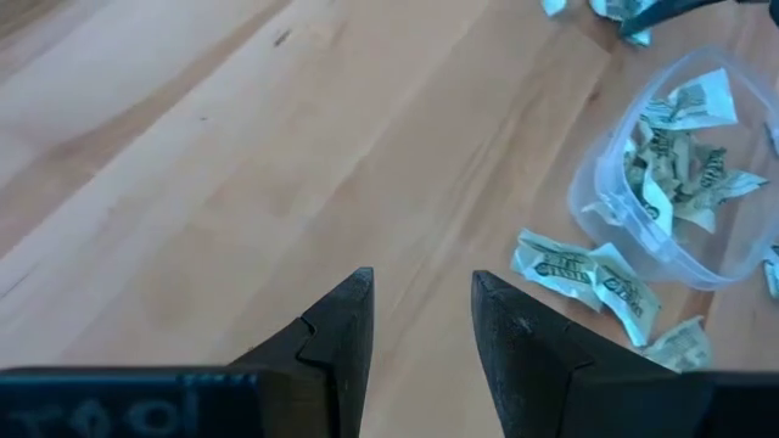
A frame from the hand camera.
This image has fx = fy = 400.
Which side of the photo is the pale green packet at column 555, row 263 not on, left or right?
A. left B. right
A.
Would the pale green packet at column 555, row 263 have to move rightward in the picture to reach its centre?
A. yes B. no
B.
